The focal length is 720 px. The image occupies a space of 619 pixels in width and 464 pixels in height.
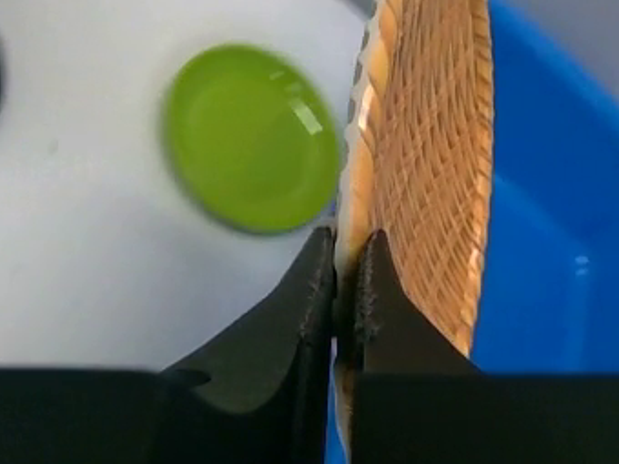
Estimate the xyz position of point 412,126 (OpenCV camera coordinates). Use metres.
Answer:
(0.028, -0.029, 0.192)

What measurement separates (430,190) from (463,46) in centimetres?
4.8

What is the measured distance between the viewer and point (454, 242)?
0.239 meters

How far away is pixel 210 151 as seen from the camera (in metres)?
0.526

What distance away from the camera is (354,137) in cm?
13.1

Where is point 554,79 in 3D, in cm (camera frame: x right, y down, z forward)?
(20.8, -12.9, 58.1)

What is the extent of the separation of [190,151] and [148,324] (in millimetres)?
124

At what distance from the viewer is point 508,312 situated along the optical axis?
2.185ft

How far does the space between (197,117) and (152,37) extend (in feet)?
0.224

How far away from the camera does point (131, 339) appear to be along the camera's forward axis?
46.8 centimetres

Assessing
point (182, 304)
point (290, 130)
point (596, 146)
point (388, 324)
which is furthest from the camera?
point (596, 146)

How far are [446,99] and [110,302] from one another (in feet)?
1.016

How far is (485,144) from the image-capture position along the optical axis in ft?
0.806

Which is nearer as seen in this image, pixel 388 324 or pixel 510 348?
pixel 388 324

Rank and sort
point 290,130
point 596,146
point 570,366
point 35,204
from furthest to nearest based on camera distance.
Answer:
point 570,366, point 596,146, point 290,130, point 35,204

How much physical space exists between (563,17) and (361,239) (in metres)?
0.581

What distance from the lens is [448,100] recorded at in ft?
0.717

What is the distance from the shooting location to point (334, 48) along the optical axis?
62.9 cm

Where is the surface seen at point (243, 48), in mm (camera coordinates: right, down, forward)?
(-51, -143, 550)

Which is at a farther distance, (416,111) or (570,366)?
(570,366)

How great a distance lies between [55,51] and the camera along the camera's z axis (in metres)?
0.483

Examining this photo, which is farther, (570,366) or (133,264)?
(570,366)

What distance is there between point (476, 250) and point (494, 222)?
44.9 centimetres
